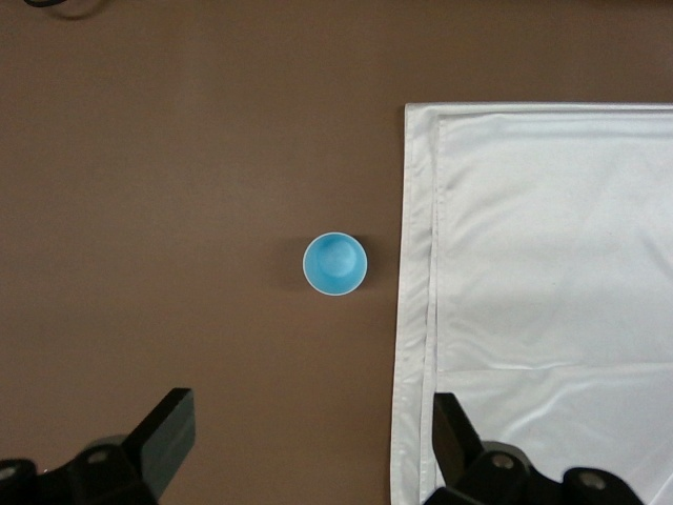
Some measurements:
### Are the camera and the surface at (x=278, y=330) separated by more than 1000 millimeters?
no

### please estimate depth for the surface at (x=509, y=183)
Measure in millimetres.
The camera is 555 millimeters from the surface at (x=509, y=183).

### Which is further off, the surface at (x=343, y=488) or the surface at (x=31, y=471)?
The surface at (x=343, y=488) is the more distant one.

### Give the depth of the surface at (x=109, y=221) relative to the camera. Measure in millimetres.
Close to 579 millimeters.

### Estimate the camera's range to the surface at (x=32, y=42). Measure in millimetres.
The depth is 564 millimeters.

